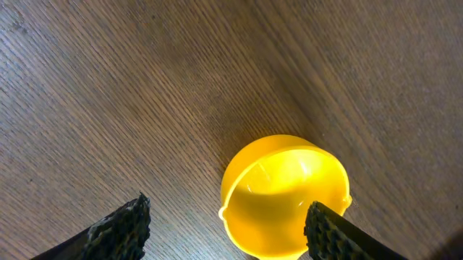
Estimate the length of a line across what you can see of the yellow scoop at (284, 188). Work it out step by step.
True size: about 6.1 cm
Opposite edges: (232, 241), (323, 150)
Apparent size = sqrt((323 - 232)^2 + (241 - 150)^2) = 129 px
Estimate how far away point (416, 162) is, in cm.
16.5
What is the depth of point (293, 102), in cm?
14.0
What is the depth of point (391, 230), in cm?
17.0
